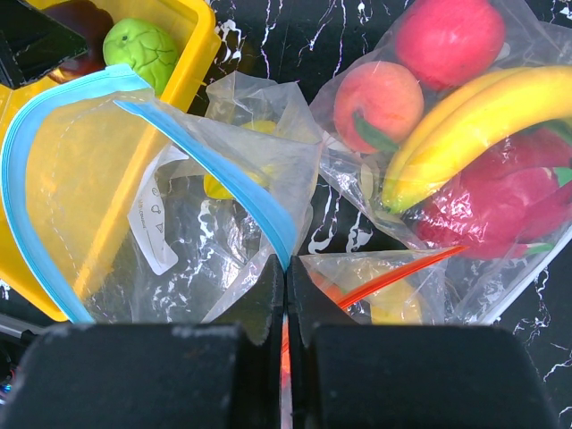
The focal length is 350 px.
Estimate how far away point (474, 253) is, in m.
0.267
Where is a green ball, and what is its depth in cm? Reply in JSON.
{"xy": [136, 42], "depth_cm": 31.8}
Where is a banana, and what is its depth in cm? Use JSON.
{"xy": [467, 91], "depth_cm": 25.5}
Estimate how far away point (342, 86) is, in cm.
29.2
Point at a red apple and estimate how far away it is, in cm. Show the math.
Position in the image: (450, 40)
Endpoints: (396, 45), (502, 45)
Span in the image = 502 - 396 = 106 px
Actual span ≈ 7.7 cm
Depth = focal length × actual span / span in the image = 350 × 7.7 / 106 = 25.4 cm
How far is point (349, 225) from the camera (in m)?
0.365
